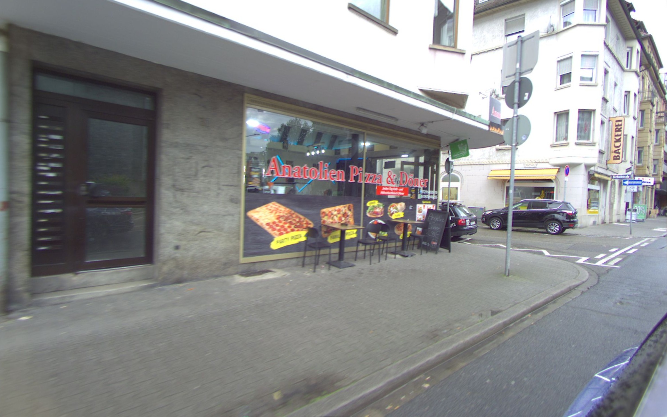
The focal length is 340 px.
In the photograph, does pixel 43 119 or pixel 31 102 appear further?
pixel 43 119

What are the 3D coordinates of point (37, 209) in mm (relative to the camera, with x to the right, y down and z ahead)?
(-3533, 53, 4182)

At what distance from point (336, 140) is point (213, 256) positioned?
7.76 m

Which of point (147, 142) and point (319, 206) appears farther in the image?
point (319, 206)

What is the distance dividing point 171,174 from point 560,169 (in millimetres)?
22268

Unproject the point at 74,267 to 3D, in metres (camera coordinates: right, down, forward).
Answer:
(-3.29, 0.79, 4.46)

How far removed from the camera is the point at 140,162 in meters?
4.97

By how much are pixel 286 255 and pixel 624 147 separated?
26.2m

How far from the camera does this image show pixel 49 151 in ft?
13.9

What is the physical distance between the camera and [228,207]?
17.9 feet

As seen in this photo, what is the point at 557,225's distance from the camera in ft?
55.3

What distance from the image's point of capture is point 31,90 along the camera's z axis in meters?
3.86

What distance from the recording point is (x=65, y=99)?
4.29 metres

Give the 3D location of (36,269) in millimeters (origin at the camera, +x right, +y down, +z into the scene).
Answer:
(-3542, 754, 4184)

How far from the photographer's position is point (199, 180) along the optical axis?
5142 millimetres

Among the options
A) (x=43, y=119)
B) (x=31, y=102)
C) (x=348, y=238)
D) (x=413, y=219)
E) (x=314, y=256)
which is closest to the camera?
(x=31, y=102)

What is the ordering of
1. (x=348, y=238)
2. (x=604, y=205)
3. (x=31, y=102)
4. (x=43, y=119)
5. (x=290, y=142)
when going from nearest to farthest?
(x=31, y=102), (x=43, y=119), (x=348, y=238), (x=290, y=142), (x=604, y=205)

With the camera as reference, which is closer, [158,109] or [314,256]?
[158,109]

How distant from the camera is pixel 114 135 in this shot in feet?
15.4

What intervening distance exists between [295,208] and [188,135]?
218 cm

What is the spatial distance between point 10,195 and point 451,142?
8936 mm

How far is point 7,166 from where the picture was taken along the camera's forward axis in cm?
369

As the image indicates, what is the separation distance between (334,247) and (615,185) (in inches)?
1106
